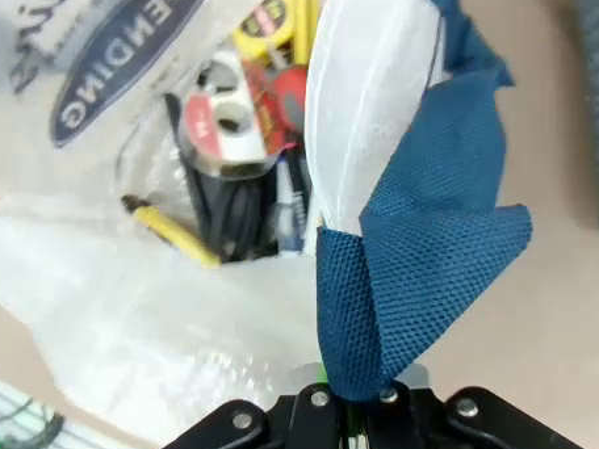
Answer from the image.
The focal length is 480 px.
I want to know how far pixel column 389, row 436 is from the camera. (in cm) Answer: The depth is 9.5 cm.
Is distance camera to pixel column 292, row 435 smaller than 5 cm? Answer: no
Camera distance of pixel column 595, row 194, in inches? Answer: The depth is 13.9 in.
